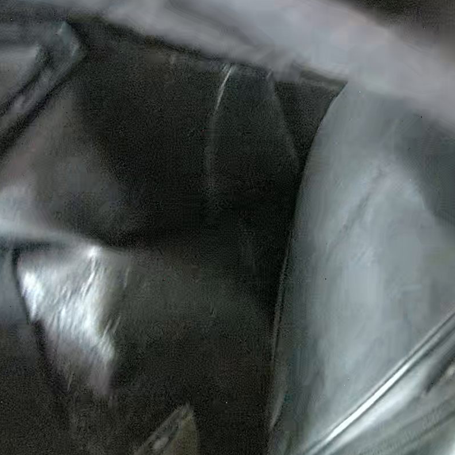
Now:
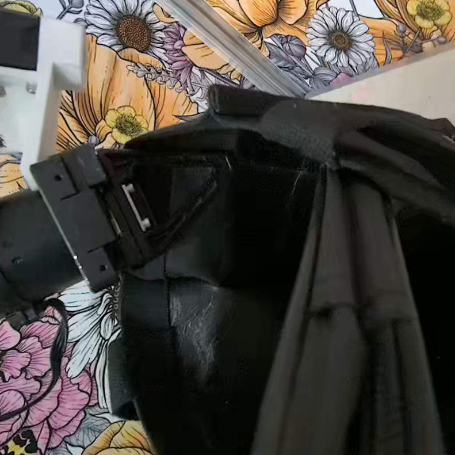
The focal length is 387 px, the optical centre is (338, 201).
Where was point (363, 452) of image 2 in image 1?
moved
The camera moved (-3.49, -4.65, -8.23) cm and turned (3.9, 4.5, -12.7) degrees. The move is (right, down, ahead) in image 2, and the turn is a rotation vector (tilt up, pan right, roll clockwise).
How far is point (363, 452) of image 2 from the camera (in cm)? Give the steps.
In image 1: it moved, so can't triangulate
Depth by eye ≈ 6.4 cm
